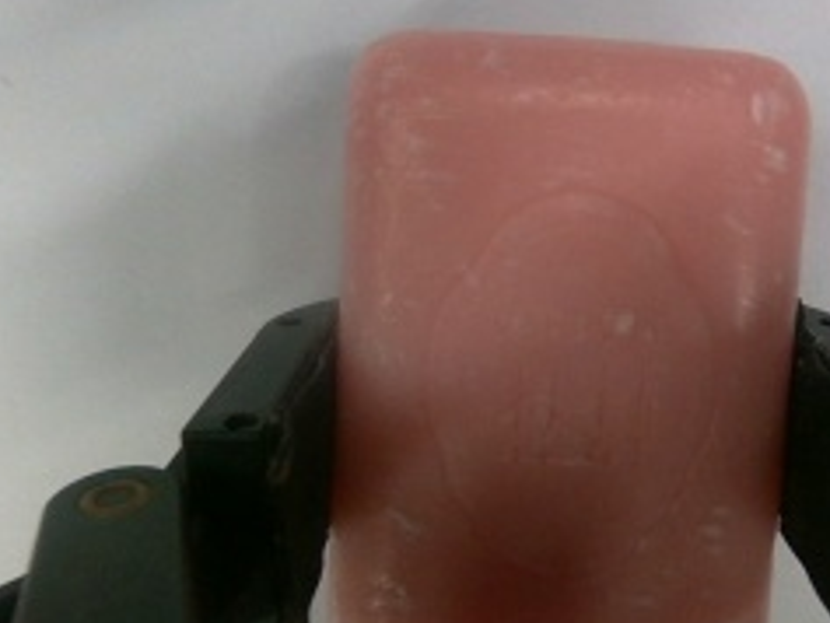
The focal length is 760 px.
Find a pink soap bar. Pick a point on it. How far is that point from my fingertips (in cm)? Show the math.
Where the fingertips would meet: at (535, 369), depth ≈ 11.2 cm
Pink soap bar: at (576, 169), depth ≈ 7.1 cm
Forward = object depth - fingertip depth = 7.1 - 11.2 = -4.1 cm
Right of the fingertips ≈ 0.1 cm
Down from the fingertips ≈ -2.1 cm
Total distance = √(forward² + right² + down²) = √((-4.1)² + 0.1² + (-2.1)²) = 4.6 cm
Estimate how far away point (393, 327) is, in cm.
7.5
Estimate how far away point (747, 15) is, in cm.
11.0
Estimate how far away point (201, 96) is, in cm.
11.1
